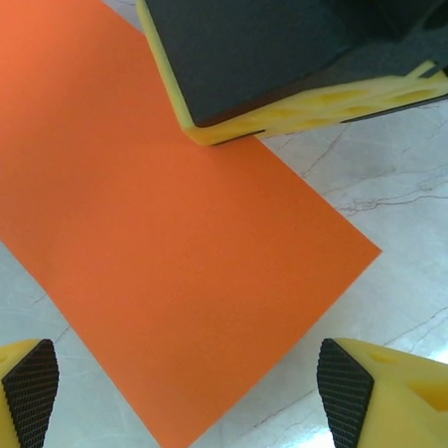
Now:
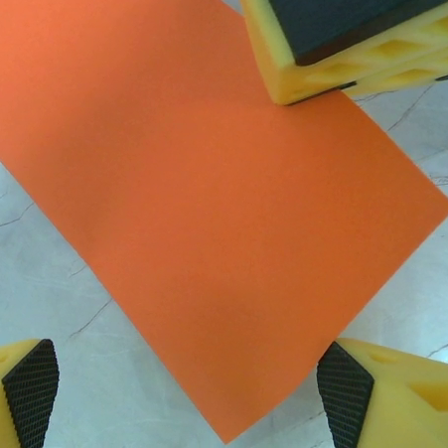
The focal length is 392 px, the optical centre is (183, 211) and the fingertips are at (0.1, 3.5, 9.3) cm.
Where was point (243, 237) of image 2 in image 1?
[184, 266]
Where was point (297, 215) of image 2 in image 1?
[230, 245]
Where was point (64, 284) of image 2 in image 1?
[27, 311]
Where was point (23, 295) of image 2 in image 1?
out of view
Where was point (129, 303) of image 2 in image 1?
[84, 328]
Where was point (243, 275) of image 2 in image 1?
[185, 300]
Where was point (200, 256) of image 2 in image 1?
[146, 284]
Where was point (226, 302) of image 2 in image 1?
[171, 325]
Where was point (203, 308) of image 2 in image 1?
[151, 331]
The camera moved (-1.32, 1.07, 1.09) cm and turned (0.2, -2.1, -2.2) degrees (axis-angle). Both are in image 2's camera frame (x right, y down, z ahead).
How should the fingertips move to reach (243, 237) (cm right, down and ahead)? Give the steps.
Match in image 1: (184, 266)
Lens distortion: small
Corrected for the turn = (184, 266) rotated by (-0.2, 2.1, 2.2) degrees = (196, 268)
Shift in x = 196 - 243 = -47 px
Pixels from centre = 196 - 183 = 13 px
Depth = (focal length * move right - pixels from centre * move ahead) / shift = (392 * (-1.32) - 13 * 1.09) / (-47) = (-517.44 - 14.17) / (-47) = -531.61 / (-47) = 11.3 cm
Right of the camera = (x - centre x) * depth / focal length = (243 - 183) * 11.3 / 392 = 1.7 cm
Down from the camera = (y - centre y) * depth / focal length = (237 - 211) * 11.3 / 392 = 0.7 cm
Offset = (right, down, depth) - fingertips = (1.7, 0.7, 11.3) - (0.1, 3.5, 9.3) = (1.6, -2.8, 2.0) cm
Would closing now pinch that exact spot? no
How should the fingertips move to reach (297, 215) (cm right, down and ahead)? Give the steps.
Match in image 1: (230, 245)
Lens distortion: small
Corrected for the turn = (230, 245) rotated by (-0.2, 2.1, 2.2) degrees = (243, 249)
Shift in x = 243 - 297 = -54 px
Pixels from centre = 243 - 183 = 60 px
Depth = (focal length * move right - pixels from centre * move ahead) / shift = (392 * (-1.32) - 60 * 1.09) / (-54) = (-517.44 - 65.4) / (-54) = -582.84 / (-54) = 10.8 cm
Right of the camera = (x - centre x) * depth / focal length = (297 - 183) * 10.8 / 392 = 3.1 cm
Down from the camera = (y - centre y) * depth / focal length = (215 - 211) * 10.8 / 392 = 0.1 cm
Offset = (right, down, depth) - fingertips = (3.1, 0.1, 10.8) - (0.1, 3.5, 9.3) = (3.0, -3.4, 1.5) cm
Would closing now pinch that exact spot? no
